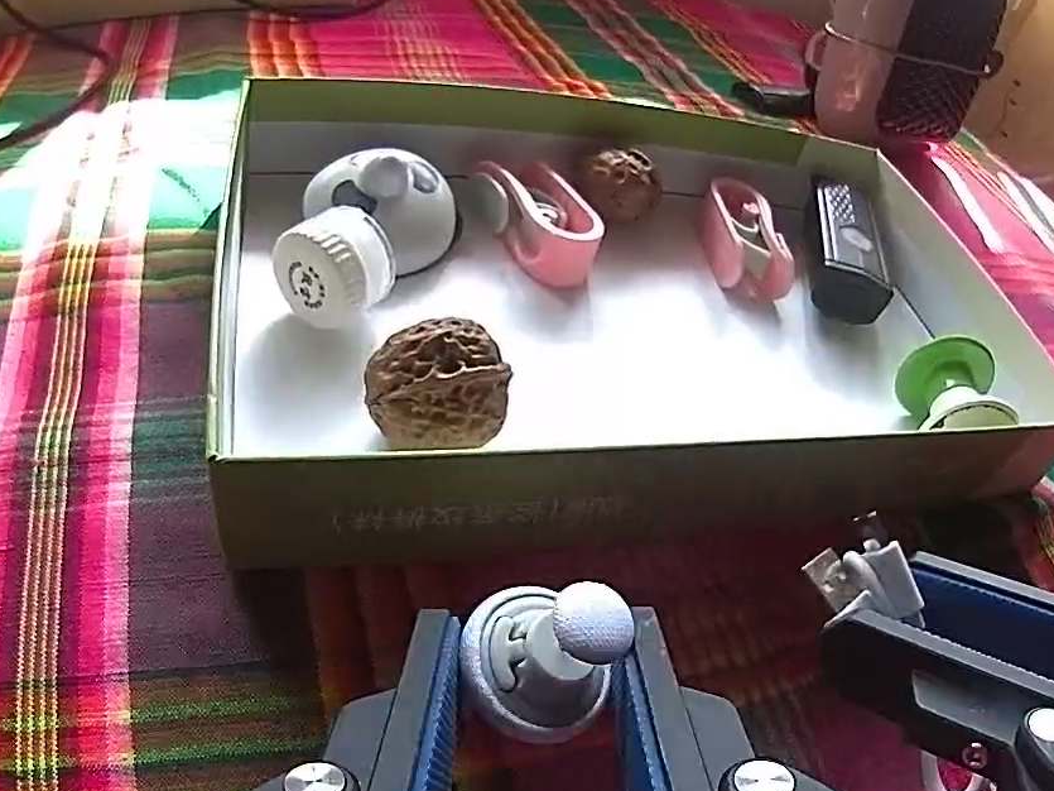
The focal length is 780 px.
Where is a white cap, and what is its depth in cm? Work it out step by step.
Pixel: (332, 262)
Edges: (310, 218), (359, 316)
Size in pixels = sqrt((359 - 310)^2 + (316 - 218)^2) = 110 px
Actual size ≈ 2.6 cm
Depth = focal length * actual size / size in pixels = 780 * 2.6 / 110 = 18.4 cm
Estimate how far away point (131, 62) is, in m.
0.28
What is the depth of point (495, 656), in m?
0.12
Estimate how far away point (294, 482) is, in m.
0.13
